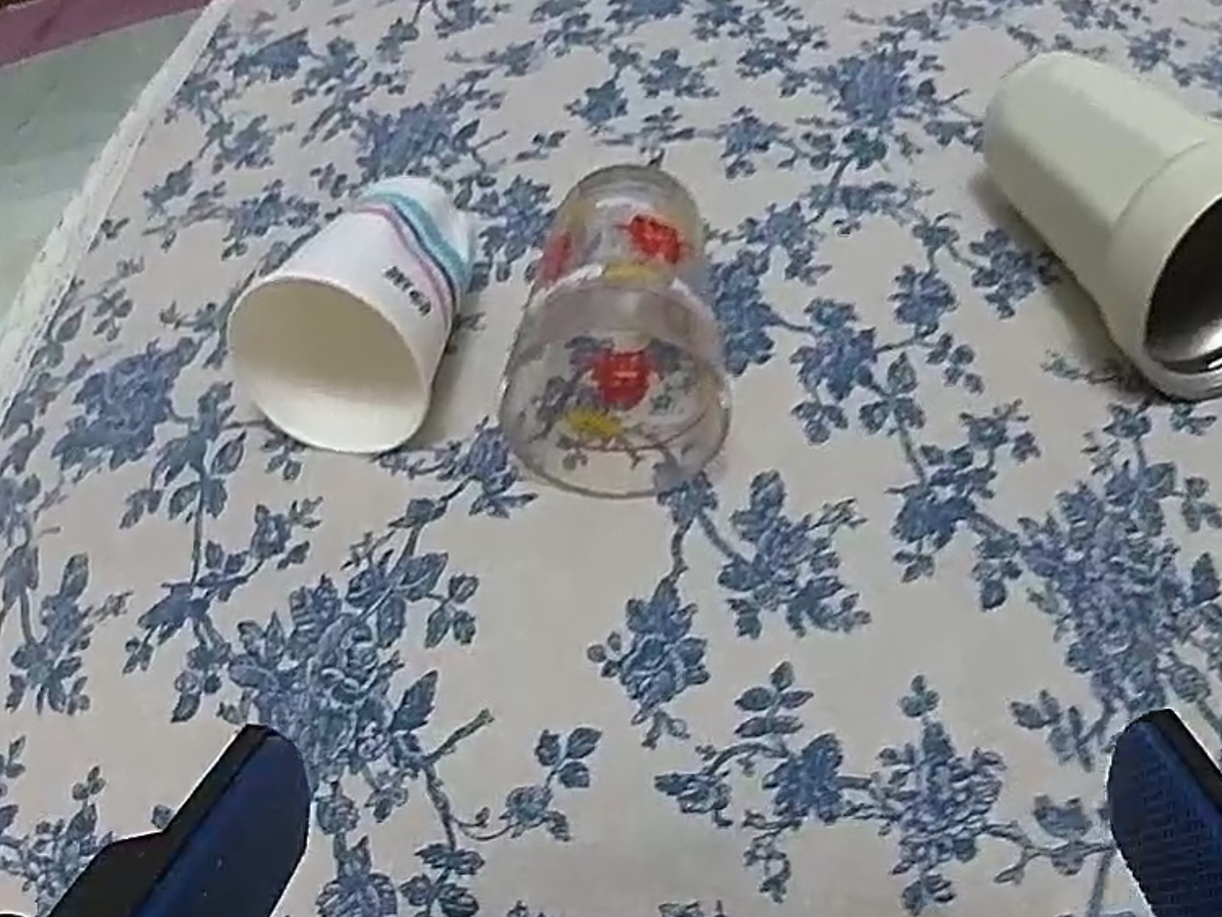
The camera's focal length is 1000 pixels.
distance camera to the frosted plastic cup at (618,387) (meters) = 0.310
the frosted plastic cup at (618,387) span across (meters) = 0.057
the frosted plastic cup at (618,387) → the small white cup at (338,335) length (meters) = 0.089
the small white cup at (338,335) camera distance (meters) = 0.292
